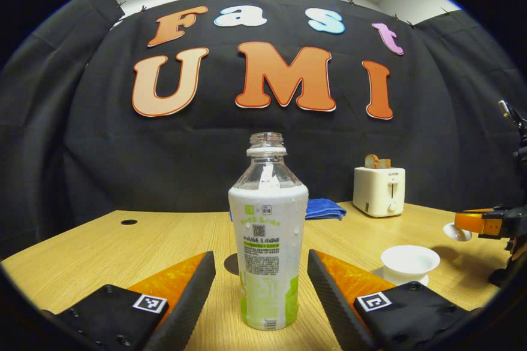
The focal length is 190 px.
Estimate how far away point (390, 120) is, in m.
0.702
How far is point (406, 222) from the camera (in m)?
0.431
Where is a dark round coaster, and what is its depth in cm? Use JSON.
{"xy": [231, 263], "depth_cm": 30.9}
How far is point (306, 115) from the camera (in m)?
0.661
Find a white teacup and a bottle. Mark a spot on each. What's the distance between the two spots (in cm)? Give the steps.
White teacup: at (409, 254), depth: about 17.0 cm
Bottle: at (268, 196), depth: about 11.1 cm
Offset across the image: about 22.0 cm
Depth offset = 17.0 - 11.1 = 5.9 cm
Straight-line distance = sqrt(offset across the image^2 + depth offset^2) = sqrt(22.0^2 + 5.9^2) = 22.8 cm
